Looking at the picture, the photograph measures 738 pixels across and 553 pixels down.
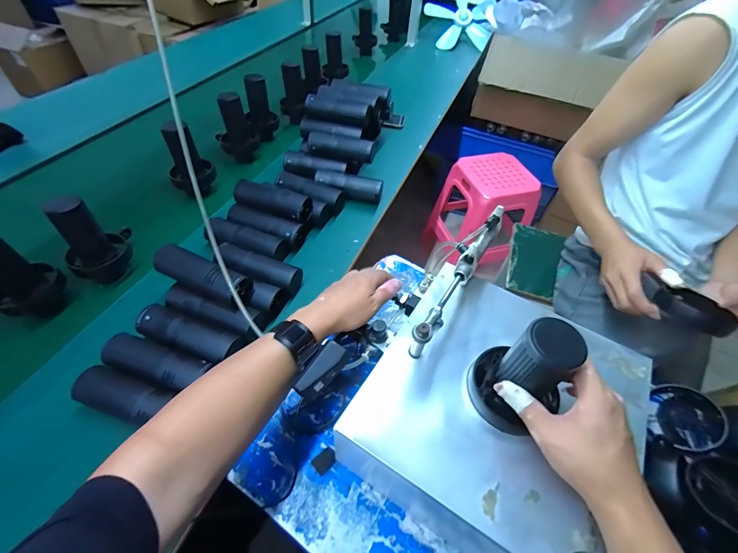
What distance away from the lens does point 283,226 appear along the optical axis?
707 mm

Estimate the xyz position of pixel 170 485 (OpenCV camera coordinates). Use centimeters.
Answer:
(-16.8, 17.7, 29.1)

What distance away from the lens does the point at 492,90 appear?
156.1cm

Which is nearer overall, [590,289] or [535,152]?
[590,289]

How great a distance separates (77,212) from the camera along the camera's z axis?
544 millimetres

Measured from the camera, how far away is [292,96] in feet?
3.470

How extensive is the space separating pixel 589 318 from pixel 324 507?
1.954ft

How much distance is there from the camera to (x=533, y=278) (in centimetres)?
86.4

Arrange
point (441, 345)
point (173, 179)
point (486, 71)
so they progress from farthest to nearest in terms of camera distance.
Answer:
point (486, 71) > point (173, 179) > point (441, 345)

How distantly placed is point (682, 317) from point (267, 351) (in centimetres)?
62.1

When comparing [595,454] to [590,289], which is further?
[590,289]

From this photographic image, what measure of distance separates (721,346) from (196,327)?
176.1 cm

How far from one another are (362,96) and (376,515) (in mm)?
901

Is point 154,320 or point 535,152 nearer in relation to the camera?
point 154,320

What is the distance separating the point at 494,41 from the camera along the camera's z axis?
1.422 m

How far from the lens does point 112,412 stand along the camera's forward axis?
1.605ft

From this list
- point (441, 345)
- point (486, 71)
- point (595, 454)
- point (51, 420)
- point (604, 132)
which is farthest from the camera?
point (486, 71)

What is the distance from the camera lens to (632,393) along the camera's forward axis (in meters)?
0.424

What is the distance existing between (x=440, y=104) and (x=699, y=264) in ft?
2.970

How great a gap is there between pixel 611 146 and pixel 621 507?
64.0 centimetres

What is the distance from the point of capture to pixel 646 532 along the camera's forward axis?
265mm

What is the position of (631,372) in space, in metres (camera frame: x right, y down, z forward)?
(0.338, 0.123, 0.442)

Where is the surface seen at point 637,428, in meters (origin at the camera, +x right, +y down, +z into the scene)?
(0.313, 0.178, 0.401)
